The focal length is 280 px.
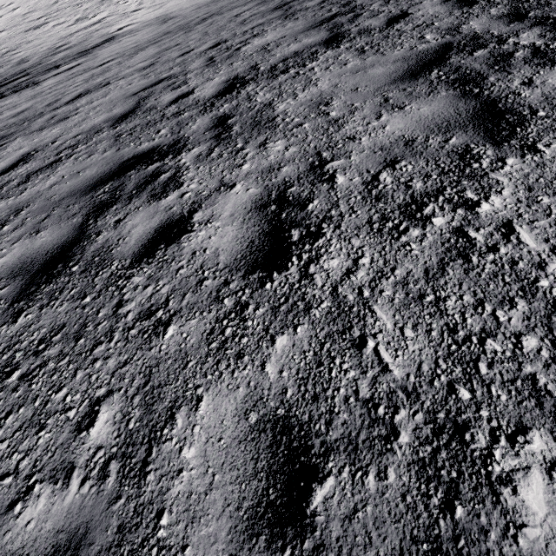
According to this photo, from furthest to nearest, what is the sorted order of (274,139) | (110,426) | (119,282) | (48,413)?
(274,139) → (119,282) → (48,413) → (110,426)

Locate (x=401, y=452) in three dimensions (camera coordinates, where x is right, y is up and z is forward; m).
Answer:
(0.49, -0.69, 1.10)

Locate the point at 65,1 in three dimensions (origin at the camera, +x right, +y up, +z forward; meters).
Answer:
(-17.59, 22.91, 23.02)

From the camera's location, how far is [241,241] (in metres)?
2.12

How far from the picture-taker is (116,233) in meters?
2.65

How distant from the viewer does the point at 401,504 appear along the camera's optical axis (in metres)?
1.01

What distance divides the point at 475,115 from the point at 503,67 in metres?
1.05

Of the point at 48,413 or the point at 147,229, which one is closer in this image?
the point at 48,413

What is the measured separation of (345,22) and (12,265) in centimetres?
711

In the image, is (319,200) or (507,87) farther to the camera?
(507,87)

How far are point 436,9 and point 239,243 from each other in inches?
228

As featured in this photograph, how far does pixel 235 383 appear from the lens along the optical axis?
1.43 meters

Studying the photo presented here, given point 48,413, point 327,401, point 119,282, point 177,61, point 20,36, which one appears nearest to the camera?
point 327,401

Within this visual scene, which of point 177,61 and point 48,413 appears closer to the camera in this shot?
point 48,413

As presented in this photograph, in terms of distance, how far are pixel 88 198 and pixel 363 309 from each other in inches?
136

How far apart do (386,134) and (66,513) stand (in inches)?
134

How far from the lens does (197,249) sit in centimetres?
219

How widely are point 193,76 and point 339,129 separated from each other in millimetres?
4828

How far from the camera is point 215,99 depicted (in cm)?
458

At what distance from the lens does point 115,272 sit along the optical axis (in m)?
2.27

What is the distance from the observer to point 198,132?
3816mm

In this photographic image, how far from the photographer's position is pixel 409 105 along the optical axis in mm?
2855

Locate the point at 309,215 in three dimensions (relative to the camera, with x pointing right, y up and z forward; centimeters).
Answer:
(24, 48, 213)
